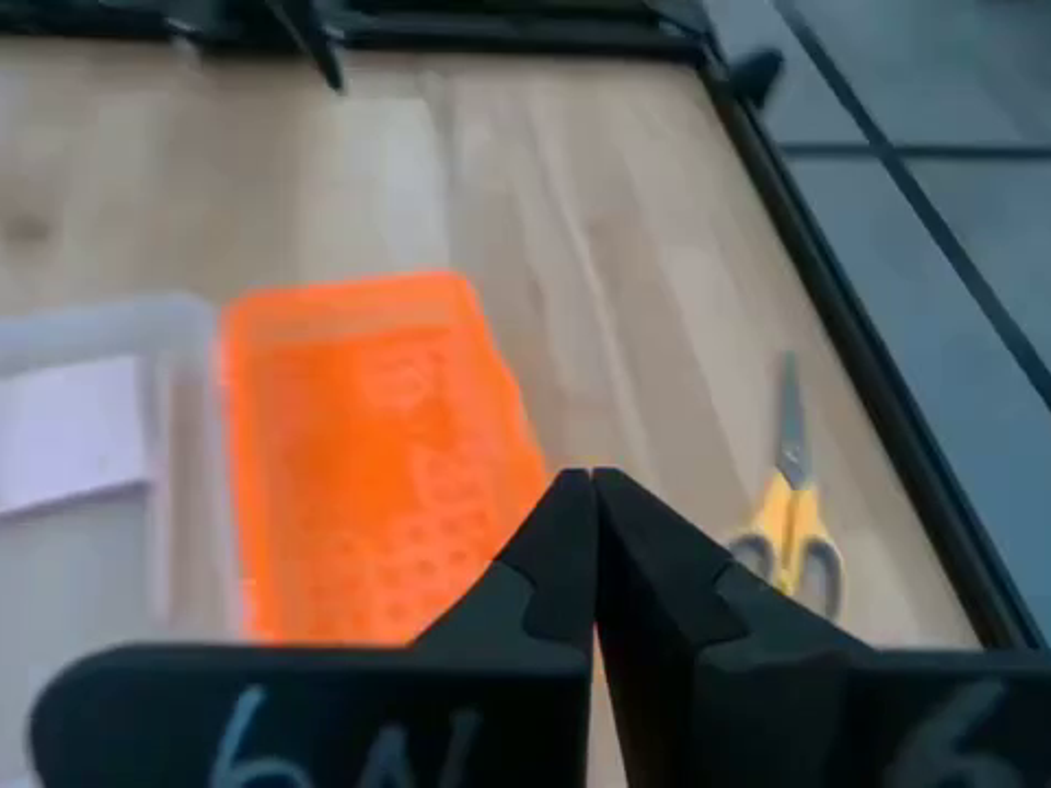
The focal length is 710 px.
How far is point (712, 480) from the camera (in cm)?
40.1
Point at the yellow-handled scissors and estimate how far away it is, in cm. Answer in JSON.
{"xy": [784, 548], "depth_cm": 37.8}
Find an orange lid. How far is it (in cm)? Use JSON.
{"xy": [390, 478], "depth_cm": 36.6}
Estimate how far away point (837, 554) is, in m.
0.378
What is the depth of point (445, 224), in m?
0.480
